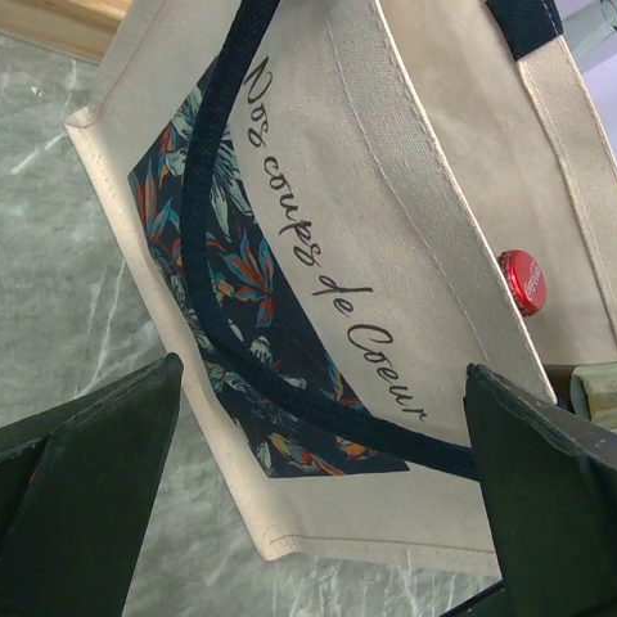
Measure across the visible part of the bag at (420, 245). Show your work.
Actual size: about 30.8 cm
Endpoints: (165, 345), (616, 169)
Apparent size = sqrt((616 - 165)^2 + (345 - 169)^2) = 484 px
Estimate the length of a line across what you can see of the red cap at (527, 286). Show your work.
Actual size: about 2.6 cm
Endpoints: (513, 251), (538, 310)
Apparent size = sqrt((538 - 513)^2 + (310 - 251)^2) = 64 px
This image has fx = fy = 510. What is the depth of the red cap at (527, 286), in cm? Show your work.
Distance = focal length * actual size / apparent size = 510 * 2.6 / 64 = 20.7 cm
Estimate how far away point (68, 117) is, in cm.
34.4
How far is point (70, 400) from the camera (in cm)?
30.4
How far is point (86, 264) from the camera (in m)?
0.332
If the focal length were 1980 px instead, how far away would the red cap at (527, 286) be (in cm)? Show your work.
Distance = focal length * actual size / apparent size = 1980 * 2.6 / 64 = 80.4 cm
